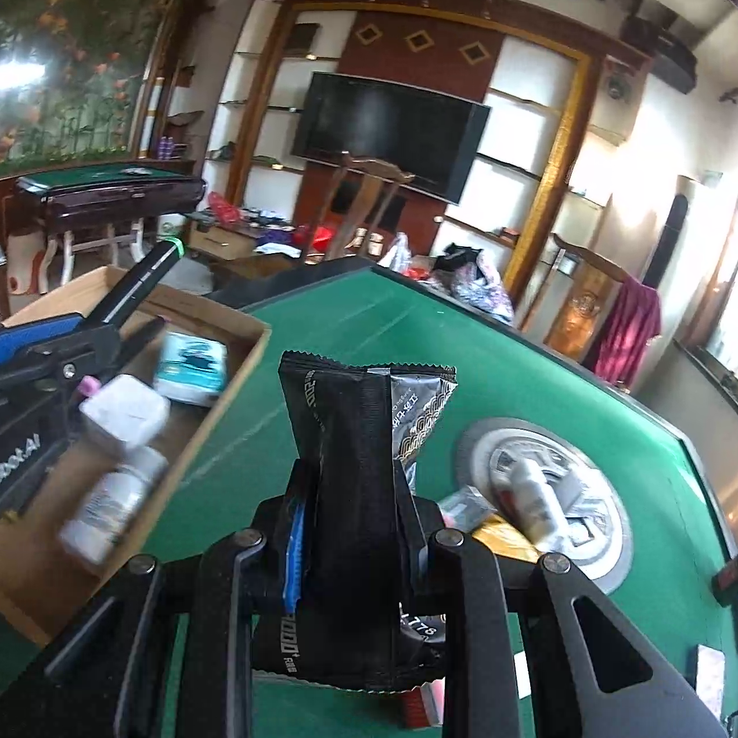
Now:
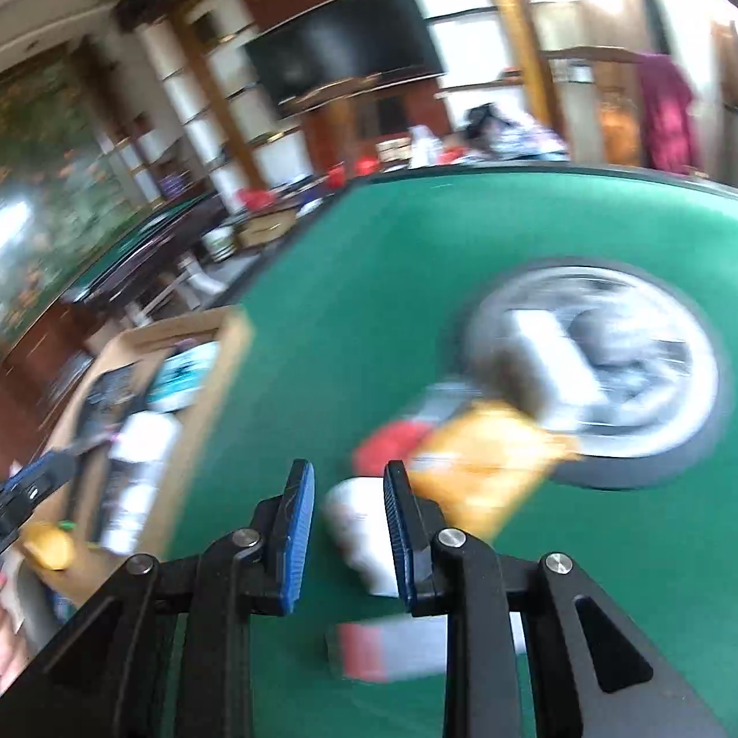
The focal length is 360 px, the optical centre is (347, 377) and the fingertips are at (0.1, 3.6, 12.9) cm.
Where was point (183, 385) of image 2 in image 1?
[194, 379]
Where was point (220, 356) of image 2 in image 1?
[239, 370]
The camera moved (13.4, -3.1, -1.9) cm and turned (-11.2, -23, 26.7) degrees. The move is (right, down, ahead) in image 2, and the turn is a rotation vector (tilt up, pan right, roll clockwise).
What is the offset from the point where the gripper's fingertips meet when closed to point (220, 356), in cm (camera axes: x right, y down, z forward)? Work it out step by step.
Same point in image 1: (239, 370)
Lens distortion: small
Corrected for the turn = (239, 370) rotated by (11.2, 23, -26.7) degrees = (374, 317)
Shift in x = 374 - 220 = 154 px
Pixels from centre = 374 - 347 = 27 px
Depth = (focal length · move right - pixels from centre · move ahead) / shift = (360 · 13.4 - 27 · (-1.9)) / 154 = (4824 - (-51.3)) / 154 = 4875.3 / 154 = 31.7 cm
Right of the camera ≈ -11.7 cm
Down from the camera ≈ -2.0 cm
Offset = (right, down, depth) - fingertips = (-11.7, -2.0, 31.7) - (0.1, 3.6, 12.9) = (-11.8, -5.6, 18.8) cm
Between the fingers? no
